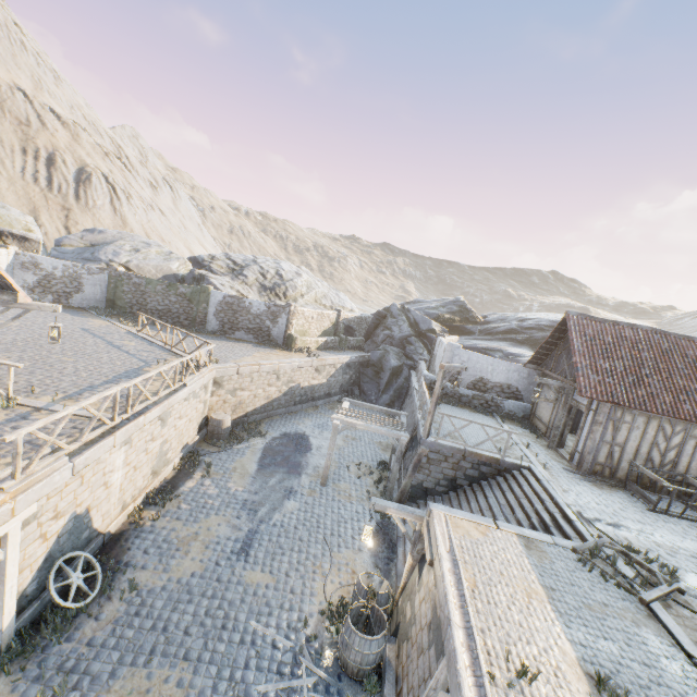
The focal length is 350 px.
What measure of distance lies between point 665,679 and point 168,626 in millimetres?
9513

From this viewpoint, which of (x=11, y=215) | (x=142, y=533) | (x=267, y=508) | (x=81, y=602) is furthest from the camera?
(x=11, y=215)

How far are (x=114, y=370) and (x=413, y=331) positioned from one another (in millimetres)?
21905

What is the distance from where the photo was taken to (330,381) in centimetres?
2527

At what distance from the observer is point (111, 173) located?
52406mm

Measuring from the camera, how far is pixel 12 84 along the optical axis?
49375mm

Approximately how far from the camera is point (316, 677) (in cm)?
750

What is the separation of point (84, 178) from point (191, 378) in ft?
160

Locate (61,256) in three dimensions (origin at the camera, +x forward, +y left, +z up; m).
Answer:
(25.25, 20.79, 6.67)

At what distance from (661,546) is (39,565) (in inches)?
599

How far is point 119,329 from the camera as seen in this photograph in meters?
20.3

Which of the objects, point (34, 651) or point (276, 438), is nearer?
point (34, 651)

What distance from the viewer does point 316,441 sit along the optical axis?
61.7ft

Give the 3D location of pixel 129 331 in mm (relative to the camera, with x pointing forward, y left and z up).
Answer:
(20281, 12771, 982)

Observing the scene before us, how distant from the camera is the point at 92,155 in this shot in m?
52.1

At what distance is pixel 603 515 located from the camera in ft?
34.2

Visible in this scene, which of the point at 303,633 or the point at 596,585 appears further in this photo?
the point at 303,633

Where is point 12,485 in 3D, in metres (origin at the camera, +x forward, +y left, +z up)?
(6.45, 6.22, -2.53)

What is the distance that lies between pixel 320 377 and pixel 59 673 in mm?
18295

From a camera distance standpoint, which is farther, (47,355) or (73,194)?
(73,194)

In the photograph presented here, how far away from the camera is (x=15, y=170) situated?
1599 inches

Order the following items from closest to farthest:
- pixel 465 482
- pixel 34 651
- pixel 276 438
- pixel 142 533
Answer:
pixel 34 651
pixel 142 533
pixel 465 482
pixel 276 438

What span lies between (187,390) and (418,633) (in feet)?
35.5
